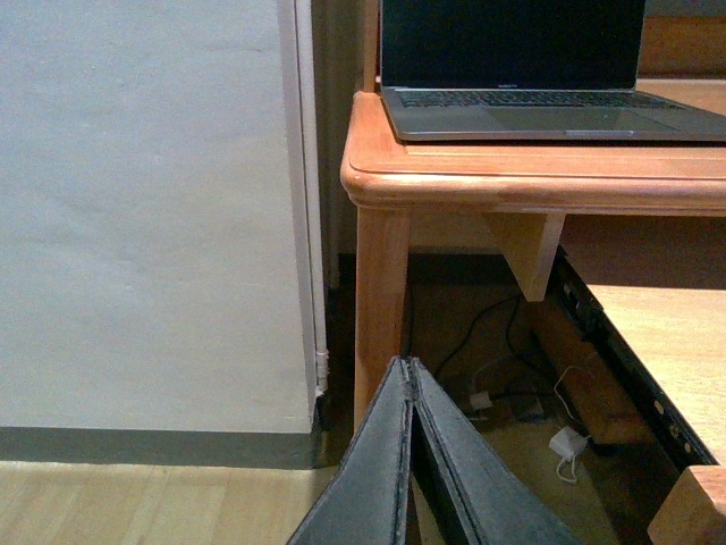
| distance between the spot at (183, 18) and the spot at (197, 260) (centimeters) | 31.3 |
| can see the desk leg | yes |
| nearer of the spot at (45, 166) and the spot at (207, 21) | spot at (207, 21) |
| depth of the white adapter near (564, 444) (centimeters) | 97.5 |
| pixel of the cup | not found |
